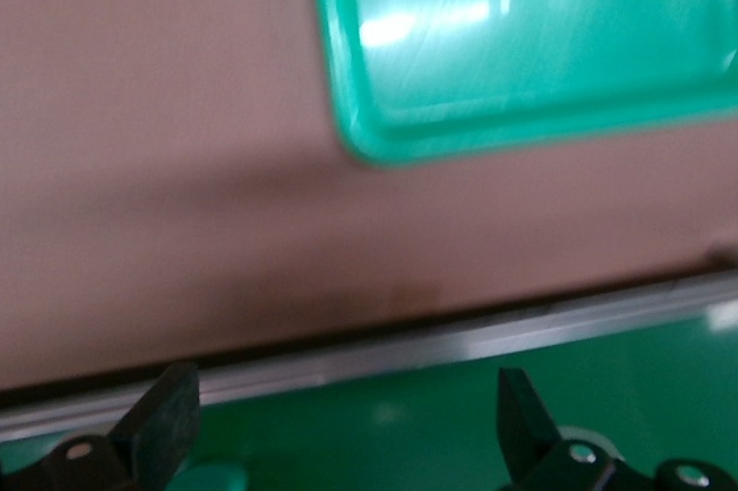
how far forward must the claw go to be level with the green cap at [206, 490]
about 6.4 cm
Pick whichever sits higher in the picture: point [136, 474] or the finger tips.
the finger tips
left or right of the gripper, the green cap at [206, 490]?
left
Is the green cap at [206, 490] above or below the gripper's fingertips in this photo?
below
